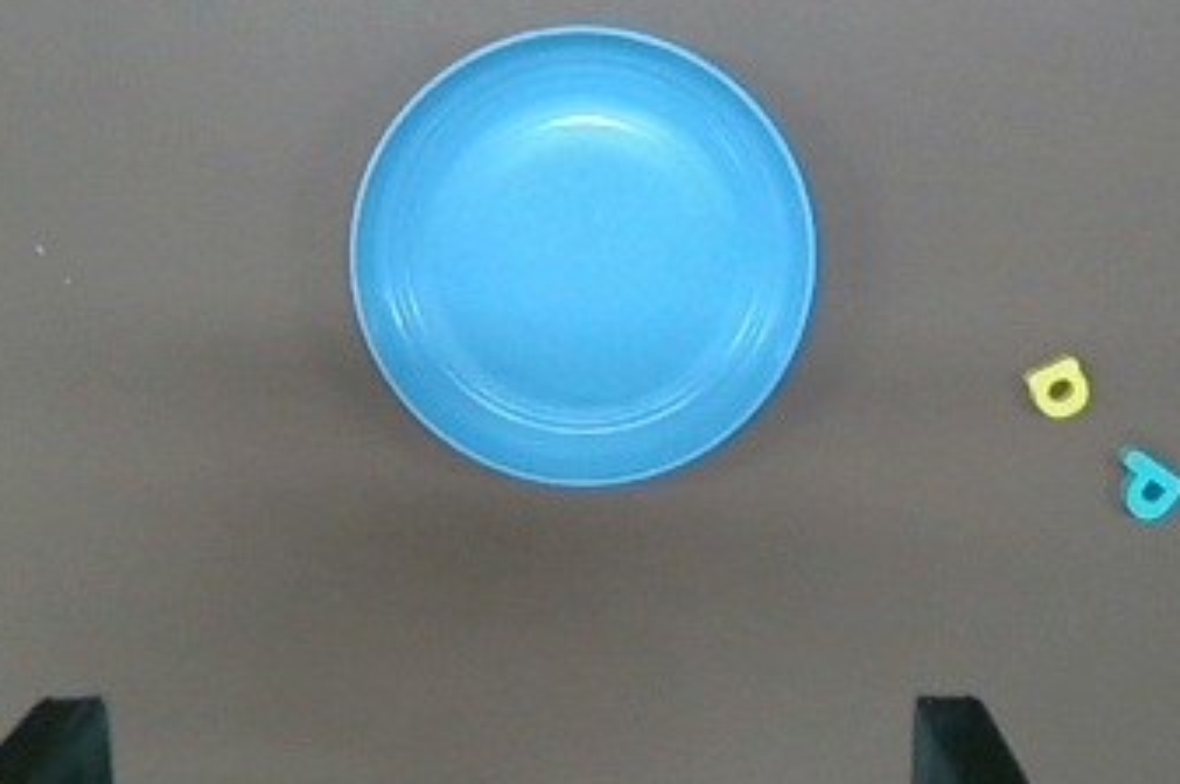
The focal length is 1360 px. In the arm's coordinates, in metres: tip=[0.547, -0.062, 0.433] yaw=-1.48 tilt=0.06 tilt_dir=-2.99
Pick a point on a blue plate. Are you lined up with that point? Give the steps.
Blue plate: pixel (579, 232)
Where the gripper would land: (576, 212)
Error right in the image ≈ 0.001 m
Error up in the image ≈ -0.009 m
Image right, in the arm's axes = (cos(yaw), sin(yaw)) = (cos(-1.48), sin(-1.48)) = (0.091, -0.996)
Image up, in the arm's axes = (-sin(yaw), cos(yaw)) = (0.996, 0.091)
Move = error right * image right + error up * image up = 0.001 * (0.091, -0.996) + (-0.009) * (0.996, 0.091) = (-0.009, -0.002) m
New position = tip + move = (0.547, -0.062) + (-0.009, -0.002) = (0.538, -0.064) m
Distance to move = sqrt((-0.009)^2 + (-0.002)^2) = 0.009 m
Lined up (within 0.02 m)? 0.009 < 0.02, so yes
